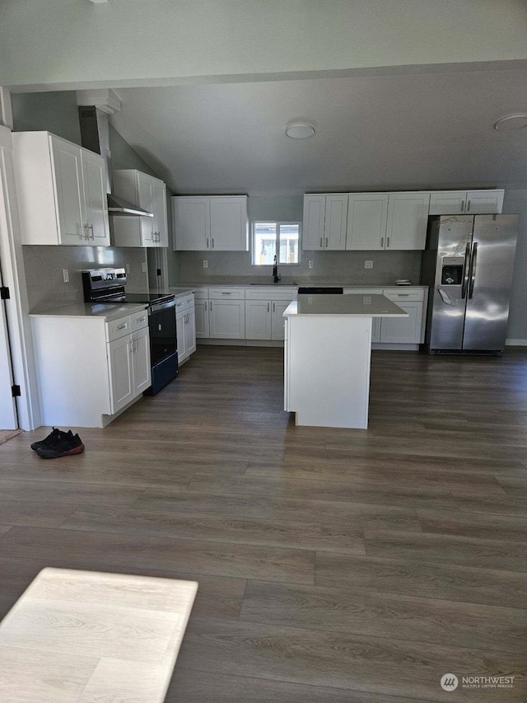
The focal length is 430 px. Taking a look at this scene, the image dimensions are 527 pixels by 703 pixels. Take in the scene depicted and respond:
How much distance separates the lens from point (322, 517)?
2176 mm

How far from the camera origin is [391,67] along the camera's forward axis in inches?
97.1

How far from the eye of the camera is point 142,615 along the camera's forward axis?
1563mm

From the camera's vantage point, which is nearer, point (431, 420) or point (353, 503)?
point (353, 503)

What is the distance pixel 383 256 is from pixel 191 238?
279cm

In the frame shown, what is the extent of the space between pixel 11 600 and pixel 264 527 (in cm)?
106

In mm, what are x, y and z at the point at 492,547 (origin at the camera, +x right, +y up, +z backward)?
(1023, -877, -1943)

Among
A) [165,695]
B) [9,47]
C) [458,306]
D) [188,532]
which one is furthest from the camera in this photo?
[458,306]

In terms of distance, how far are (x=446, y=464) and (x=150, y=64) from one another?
121 inches

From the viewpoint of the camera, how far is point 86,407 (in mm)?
3322

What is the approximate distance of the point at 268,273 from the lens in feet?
21.5

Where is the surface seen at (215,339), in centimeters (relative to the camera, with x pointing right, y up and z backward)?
(-71, 17, -636)

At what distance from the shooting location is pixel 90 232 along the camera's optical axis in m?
3.51

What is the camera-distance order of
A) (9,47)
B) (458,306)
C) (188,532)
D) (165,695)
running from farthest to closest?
(458,306) → (9,47) → (188,532) → (165,695)

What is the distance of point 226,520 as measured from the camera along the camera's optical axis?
7.04 feet

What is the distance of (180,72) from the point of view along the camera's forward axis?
262 centimetres

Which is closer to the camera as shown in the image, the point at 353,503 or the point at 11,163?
the point at 353,503

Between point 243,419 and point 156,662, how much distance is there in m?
2.15

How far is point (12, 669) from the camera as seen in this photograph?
1363 millimetres

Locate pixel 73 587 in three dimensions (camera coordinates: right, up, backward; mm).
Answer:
(-746, -925, -1706)

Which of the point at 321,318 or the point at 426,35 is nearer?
the point at 426,35

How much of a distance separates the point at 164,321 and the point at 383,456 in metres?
2.46

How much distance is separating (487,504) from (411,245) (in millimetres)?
4343
